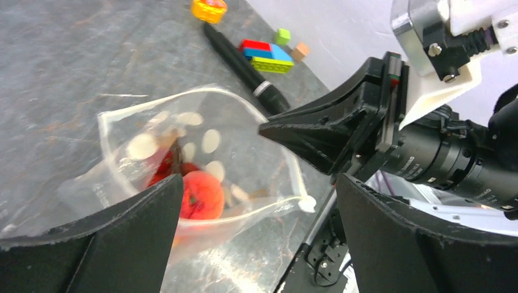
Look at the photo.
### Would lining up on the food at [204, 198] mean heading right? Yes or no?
No

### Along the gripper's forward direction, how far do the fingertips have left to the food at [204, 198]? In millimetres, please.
51 millimeters

